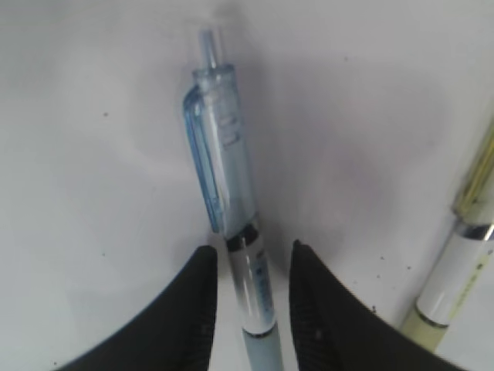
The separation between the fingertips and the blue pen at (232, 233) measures 1.8 cm.
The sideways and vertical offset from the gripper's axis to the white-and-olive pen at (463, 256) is 6.3 cm right and 0.7 cm up.
